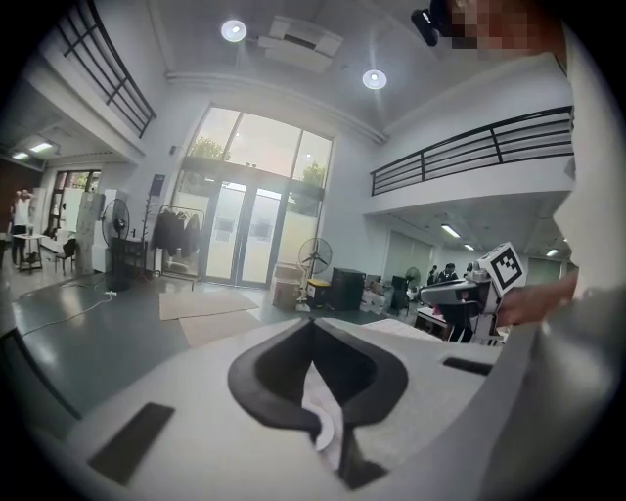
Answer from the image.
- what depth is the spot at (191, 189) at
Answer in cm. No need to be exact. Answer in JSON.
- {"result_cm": 258}
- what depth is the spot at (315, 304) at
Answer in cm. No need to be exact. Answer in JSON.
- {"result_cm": 285}
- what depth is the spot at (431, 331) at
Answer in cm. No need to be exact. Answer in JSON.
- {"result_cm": 179}
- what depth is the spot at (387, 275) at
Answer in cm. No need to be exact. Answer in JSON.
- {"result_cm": 438}
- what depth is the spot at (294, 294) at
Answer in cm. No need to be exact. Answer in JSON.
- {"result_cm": 275}
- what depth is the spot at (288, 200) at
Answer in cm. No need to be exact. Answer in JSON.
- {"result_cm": 346}
